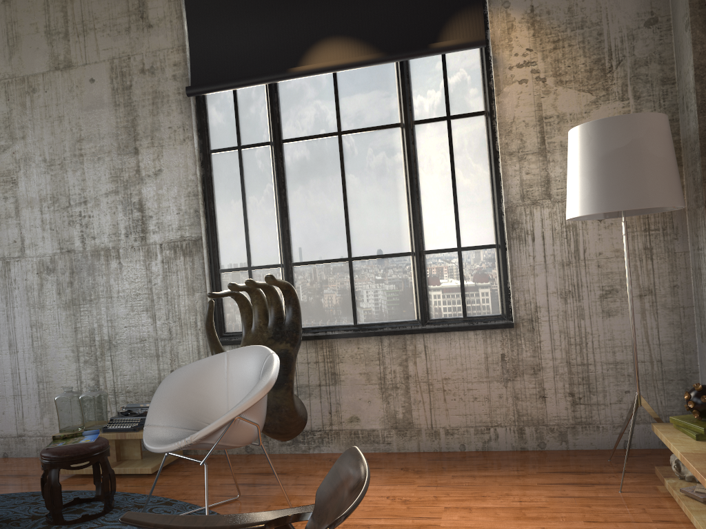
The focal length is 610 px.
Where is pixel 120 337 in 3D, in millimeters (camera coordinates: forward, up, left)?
(5432, -477, 2068)

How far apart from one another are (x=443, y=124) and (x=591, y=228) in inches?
54.3

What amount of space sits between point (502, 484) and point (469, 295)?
1.48m

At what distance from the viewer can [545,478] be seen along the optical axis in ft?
13.1

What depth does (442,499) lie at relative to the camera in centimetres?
377

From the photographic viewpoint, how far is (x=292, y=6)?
4.95m

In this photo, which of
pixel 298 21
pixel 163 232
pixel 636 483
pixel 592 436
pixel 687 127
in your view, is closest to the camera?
pixel 636 483

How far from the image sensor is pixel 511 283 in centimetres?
462

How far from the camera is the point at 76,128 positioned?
548 centimetres

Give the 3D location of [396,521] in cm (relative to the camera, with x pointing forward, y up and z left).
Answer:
(350, -136, -25)

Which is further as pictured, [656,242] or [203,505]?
[656,242]

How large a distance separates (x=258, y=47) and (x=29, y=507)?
3887mm

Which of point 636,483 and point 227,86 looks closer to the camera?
point 636,483

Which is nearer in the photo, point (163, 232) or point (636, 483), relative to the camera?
point (636, 483)

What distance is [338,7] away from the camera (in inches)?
191

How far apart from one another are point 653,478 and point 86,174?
5.07 m

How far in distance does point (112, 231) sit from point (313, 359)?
2.15 metres

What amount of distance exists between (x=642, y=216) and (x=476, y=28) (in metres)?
1.86

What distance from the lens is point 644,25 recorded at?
436cm

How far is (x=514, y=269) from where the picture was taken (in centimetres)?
462

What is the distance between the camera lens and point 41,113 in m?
5.56

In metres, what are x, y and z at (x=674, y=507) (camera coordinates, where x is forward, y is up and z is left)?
(3.37, -1.23, -1.78)

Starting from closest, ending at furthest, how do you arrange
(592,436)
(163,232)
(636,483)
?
(636,483) < (592,436) < (163,232)
